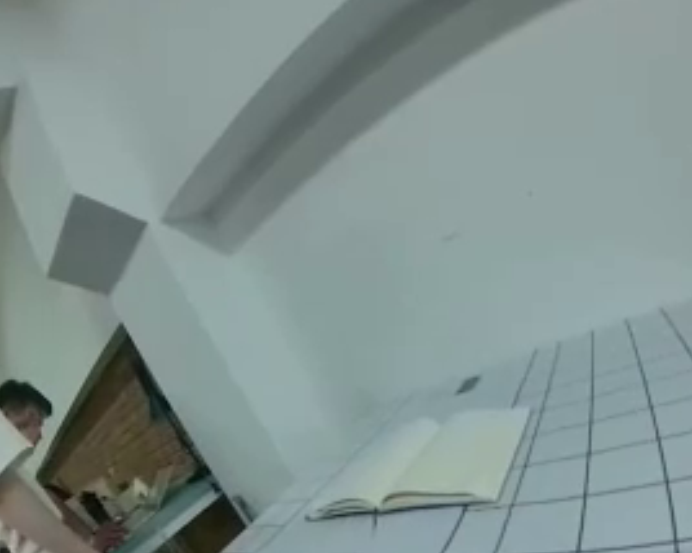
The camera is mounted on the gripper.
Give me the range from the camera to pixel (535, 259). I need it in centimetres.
The camera is separated from pixel (535, 259) by 72.5 centimetres.
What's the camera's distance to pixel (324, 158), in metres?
Measured from the camera, pixel (324, 158) is 0.918 metres away.
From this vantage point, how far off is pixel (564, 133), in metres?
The distance from the camera to pixel (564, 133) is 0.665 metres.
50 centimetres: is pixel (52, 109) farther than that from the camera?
Yes
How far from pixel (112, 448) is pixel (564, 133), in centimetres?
Going straight from pixel (564, 133) to pixel (112, 448) covers 257.0 centimetres.
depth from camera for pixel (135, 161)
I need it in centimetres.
Pixel (135, 161) sits 102.9 centimetres from the camera.
